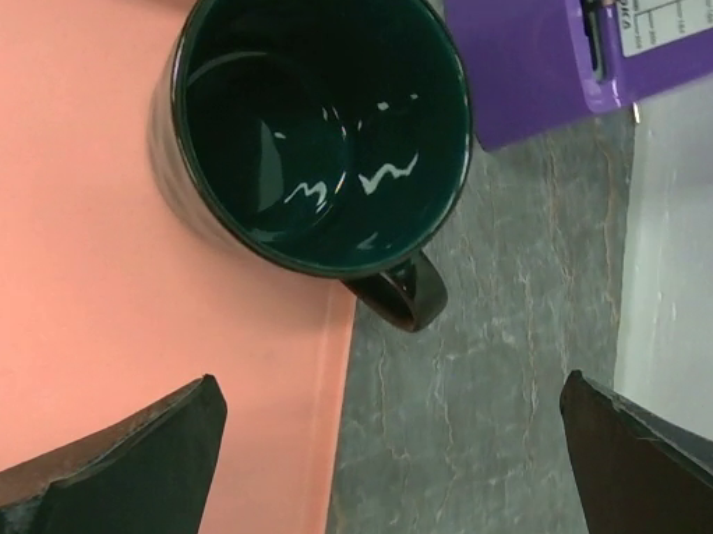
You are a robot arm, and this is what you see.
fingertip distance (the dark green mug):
13 centimetres
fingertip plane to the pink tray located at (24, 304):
5 centimetres
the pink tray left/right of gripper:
left
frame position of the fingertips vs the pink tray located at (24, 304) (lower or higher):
lower
